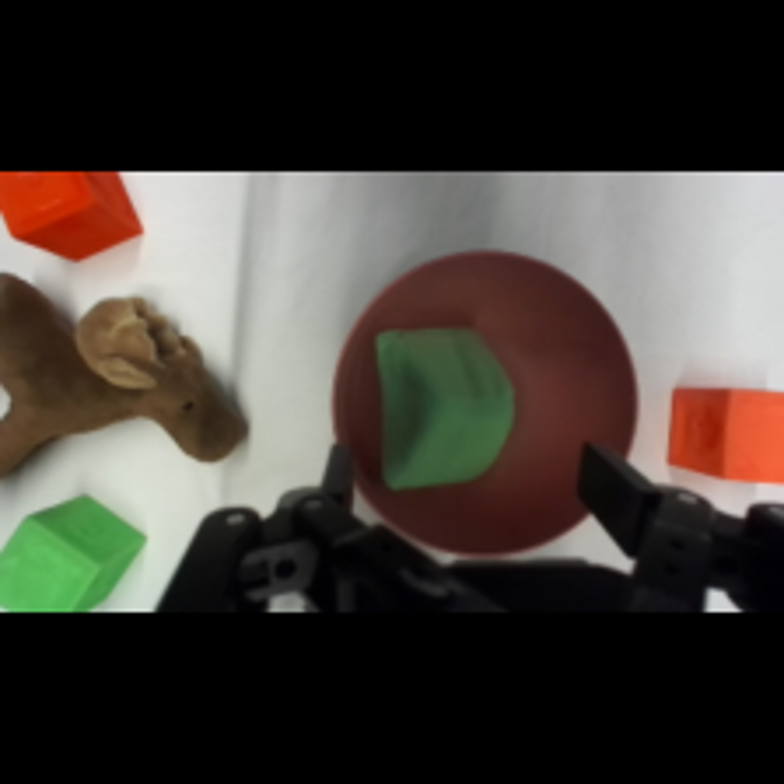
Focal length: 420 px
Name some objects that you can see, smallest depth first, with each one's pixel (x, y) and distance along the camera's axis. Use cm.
1. brown plush toy: [124, 362]; 24.6 cm
2. orange block: [71, 215]; 25.9 cm
3. green block: [68, 558]; 26.5 cm
4. orange block: [715, 432]; 26.7 cm
5. red bowl: [568, 362]; 27.9 cm

